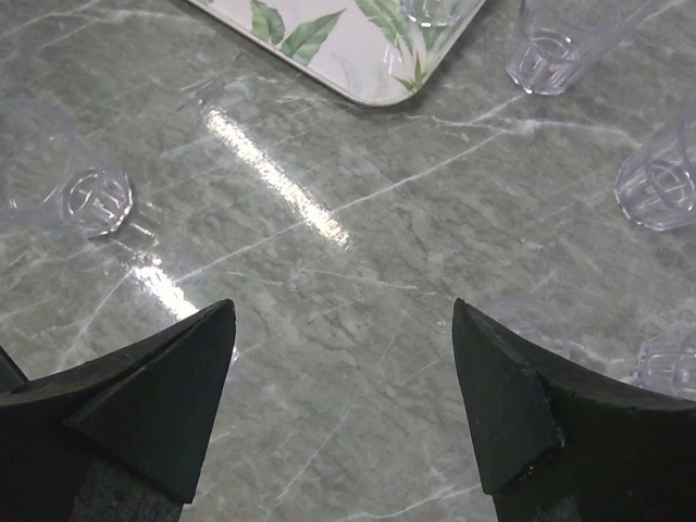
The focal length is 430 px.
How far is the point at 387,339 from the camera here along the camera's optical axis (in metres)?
0.33

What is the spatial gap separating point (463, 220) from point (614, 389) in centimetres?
28.0

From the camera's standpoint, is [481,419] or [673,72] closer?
[481,419]

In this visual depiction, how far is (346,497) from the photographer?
311 mm

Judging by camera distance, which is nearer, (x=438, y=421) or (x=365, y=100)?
(x=438, y=421)

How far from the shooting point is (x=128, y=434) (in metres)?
0.08

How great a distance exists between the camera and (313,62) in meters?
0.37

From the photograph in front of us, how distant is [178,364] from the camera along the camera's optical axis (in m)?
0.10

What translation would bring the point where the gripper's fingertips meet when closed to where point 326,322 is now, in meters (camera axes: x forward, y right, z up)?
(0.185, -0.018, -0.031)

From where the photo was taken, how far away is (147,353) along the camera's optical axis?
0.311 feet

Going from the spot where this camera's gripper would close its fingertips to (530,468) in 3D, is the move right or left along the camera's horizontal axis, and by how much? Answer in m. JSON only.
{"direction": "right", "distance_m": 0.038}

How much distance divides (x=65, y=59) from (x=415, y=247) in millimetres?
359

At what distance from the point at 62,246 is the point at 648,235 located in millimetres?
479

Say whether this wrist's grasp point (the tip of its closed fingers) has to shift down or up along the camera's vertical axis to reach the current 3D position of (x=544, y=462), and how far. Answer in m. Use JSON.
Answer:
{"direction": "down", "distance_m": 0.018}

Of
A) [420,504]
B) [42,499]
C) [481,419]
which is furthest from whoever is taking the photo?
[420,504]

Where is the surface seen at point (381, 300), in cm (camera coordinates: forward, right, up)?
(33.6, 1.9, -3.3)

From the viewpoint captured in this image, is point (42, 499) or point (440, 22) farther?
point (440, 22)

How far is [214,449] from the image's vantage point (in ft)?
1.05

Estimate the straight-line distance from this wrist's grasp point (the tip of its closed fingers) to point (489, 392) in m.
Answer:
0.06

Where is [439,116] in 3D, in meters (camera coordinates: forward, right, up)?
(0.363, 0.071, 0.121)

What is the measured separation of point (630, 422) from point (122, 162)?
15.92 inches

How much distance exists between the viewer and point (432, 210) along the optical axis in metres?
0.35

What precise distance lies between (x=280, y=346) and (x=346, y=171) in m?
0.15

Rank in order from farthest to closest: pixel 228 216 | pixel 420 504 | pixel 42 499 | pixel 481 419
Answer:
pixel 228 216, pixel 420 504, pixel 481 419, pixel 42 499

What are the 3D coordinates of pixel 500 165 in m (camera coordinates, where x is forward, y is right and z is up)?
(0.354, 0.120, 0.077)

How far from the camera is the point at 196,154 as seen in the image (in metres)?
0.36

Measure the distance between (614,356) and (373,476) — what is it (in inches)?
8.04
